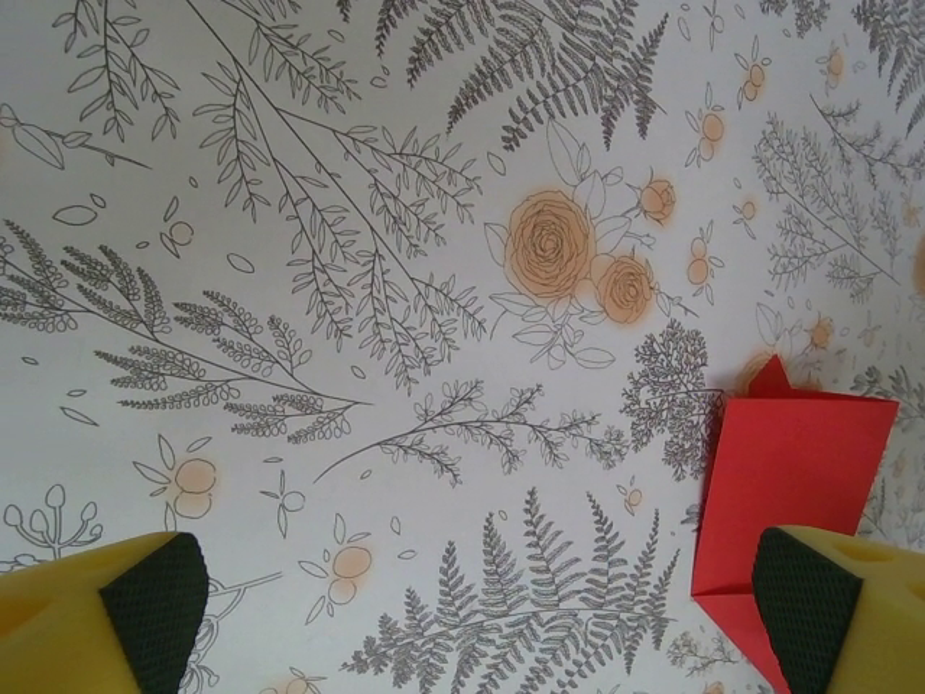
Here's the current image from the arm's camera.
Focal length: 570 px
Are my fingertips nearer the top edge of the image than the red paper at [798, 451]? No.
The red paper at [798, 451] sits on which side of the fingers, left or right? Right.
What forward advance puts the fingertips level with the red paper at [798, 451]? 6.0 inches.
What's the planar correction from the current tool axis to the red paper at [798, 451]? Right by 6.2 inches; down by 3.6 inches.
